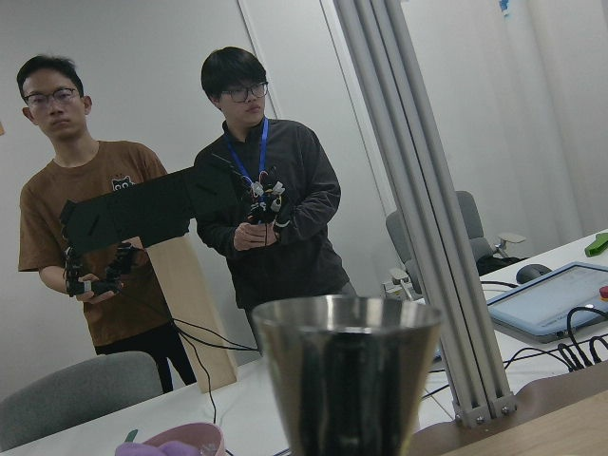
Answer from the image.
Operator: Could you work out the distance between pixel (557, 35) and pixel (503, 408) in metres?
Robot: 2.22 m
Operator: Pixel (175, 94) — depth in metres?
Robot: 2.27 m
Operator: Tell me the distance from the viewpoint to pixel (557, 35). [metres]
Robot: 2.13 m
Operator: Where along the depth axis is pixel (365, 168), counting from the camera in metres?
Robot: 2.45 m
